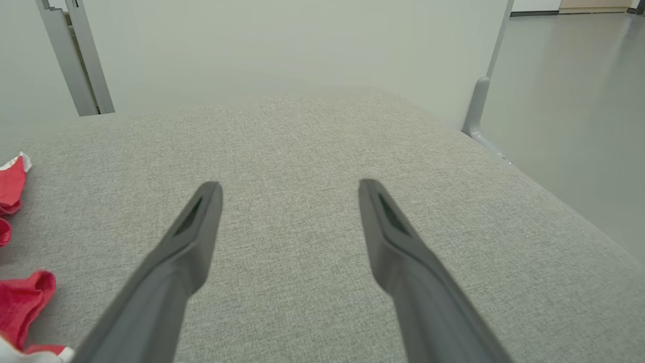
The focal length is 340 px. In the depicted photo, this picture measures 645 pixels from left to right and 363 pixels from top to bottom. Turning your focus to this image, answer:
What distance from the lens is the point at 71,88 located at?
25.16 inches

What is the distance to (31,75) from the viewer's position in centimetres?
59.7

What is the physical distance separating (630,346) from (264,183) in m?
0.272

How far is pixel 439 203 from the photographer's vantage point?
1.016ft

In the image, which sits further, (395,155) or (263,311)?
(395,155)

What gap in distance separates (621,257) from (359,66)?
66.9cm

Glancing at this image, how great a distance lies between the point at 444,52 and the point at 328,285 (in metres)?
0.848

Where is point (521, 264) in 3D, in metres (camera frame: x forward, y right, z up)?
(0.267, 0.142, -0.060)

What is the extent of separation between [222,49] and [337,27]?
0.874 feet

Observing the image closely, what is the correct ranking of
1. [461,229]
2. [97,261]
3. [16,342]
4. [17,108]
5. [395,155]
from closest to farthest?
[16,342] < [97,261] < [461,229] < [395,155] < [17,108]

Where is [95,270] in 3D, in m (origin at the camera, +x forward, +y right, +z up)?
(0.214, -0.153, -0.061)

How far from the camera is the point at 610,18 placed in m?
3.730

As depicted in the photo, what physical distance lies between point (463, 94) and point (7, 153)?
1034 mm

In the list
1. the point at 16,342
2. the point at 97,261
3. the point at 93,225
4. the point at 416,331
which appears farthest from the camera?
the point at 93,225

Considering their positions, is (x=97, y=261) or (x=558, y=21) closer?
(x=97, y=261)

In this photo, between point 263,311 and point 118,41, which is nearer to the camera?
point 263,311

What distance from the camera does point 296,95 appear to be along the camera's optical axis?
0.509 m

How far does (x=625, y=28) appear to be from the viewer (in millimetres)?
3366

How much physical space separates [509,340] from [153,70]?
2.421ft

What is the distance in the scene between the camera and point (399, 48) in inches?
33.77

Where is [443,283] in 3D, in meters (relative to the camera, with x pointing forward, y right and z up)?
(0.075, 0.025, -0.021)

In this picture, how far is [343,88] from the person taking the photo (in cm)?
55.2

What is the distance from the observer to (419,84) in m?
0.940
